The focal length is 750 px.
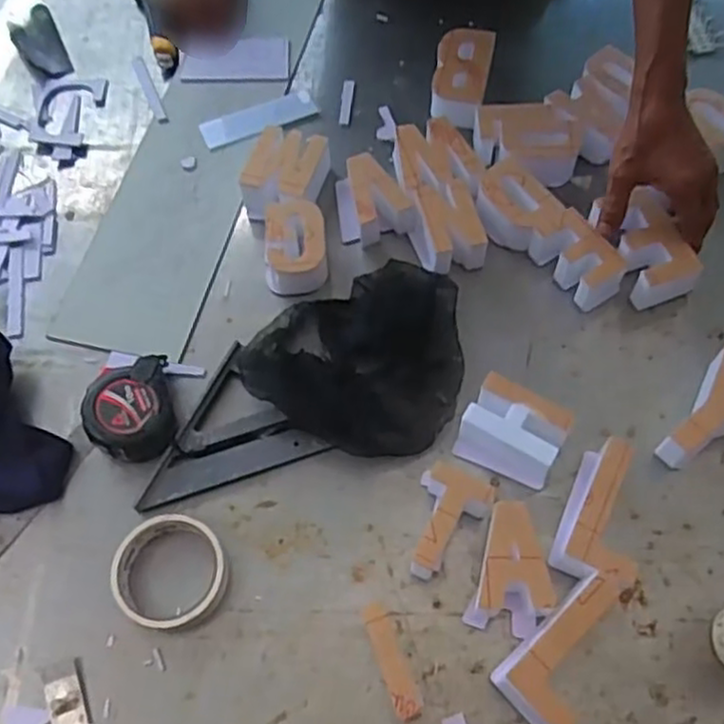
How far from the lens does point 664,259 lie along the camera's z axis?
71.2cm

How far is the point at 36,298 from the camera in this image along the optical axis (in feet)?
2.51

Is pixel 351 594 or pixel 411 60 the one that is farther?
pixel 411 60

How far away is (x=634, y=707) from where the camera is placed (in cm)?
56.8

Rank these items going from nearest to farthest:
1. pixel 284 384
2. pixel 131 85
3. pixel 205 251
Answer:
pixel 284 384, pixel 205 251, pixel 131 85

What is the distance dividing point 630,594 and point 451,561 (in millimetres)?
146

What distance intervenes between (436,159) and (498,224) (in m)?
0.09

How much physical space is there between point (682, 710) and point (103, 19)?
99.2 centimetres

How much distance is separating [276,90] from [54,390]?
434 millimetres

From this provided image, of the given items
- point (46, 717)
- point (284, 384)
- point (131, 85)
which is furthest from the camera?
point (131, 85)

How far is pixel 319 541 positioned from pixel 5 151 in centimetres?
58.7

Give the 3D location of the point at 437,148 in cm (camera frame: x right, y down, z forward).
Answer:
(7.9, -22.2, 77.8)

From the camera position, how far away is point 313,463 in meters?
0.68

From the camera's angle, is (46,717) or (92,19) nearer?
(46,717)

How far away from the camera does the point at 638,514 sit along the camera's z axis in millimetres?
636

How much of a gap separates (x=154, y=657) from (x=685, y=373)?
52.6cm

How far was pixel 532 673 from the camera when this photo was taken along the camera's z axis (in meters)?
0.54

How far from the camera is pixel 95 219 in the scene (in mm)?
810

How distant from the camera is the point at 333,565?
0.62 meters

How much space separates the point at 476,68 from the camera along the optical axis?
835mm

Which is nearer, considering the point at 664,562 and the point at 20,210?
the point at 664,562

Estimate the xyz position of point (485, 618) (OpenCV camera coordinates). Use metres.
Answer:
(0.099, 0.207, 0.602)

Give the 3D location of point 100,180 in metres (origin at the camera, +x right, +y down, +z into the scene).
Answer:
(-0.293, -0.204, 0.835)
